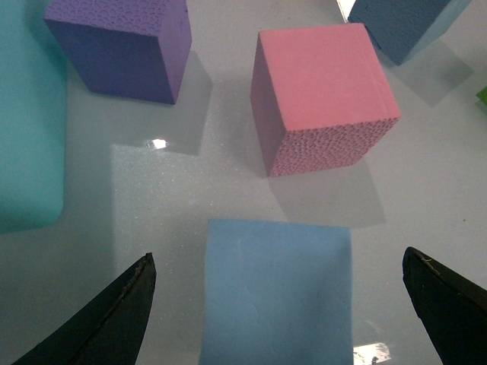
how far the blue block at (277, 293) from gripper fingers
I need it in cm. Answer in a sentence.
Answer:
The straight-line distance between the gripper tips and the blue block at (277, 293) is 2.0cm.
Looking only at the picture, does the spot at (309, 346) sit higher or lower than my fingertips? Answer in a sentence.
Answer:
In the picture, the spot at (309, 346) appears lower than the fingertips.
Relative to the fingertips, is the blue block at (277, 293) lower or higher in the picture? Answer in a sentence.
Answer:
The blue block at (277, 293) is lower in the picture.
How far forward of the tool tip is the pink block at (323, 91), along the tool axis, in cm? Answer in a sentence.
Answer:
Looking down the gripper's axis, the fingertips are behind the pink block at (323, 91) by 7.0cm.
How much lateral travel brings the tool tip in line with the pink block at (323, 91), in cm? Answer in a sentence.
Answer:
Lining my fingers up with the pink block at (323, 91) takes a sideways move of 3.0cm right.
